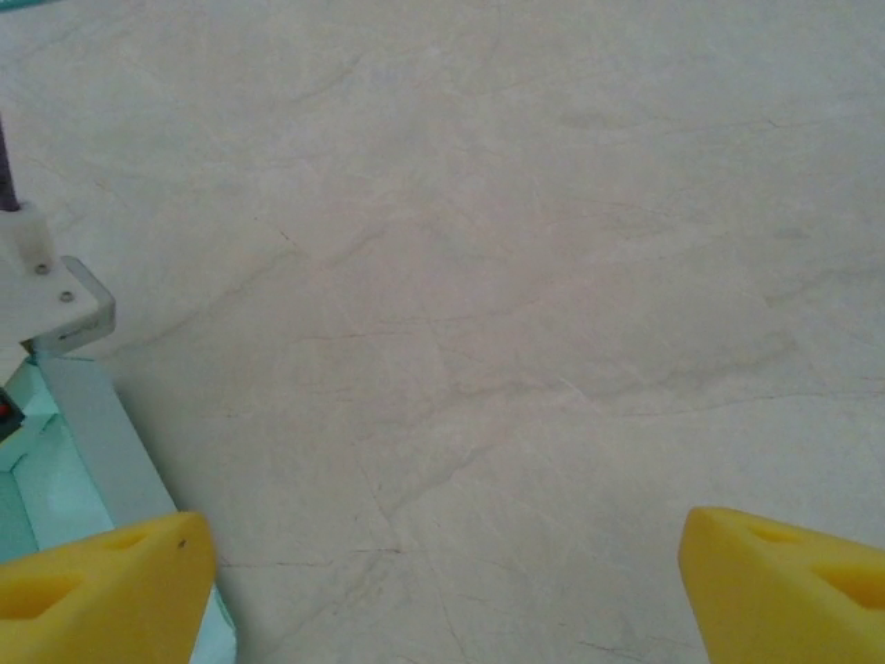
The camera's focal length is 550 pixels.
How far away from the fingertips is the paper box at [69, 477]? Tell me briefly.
Approximately 33.1 cm.
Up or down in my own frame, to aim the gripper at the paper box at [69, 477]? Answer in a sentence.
You'd move down.
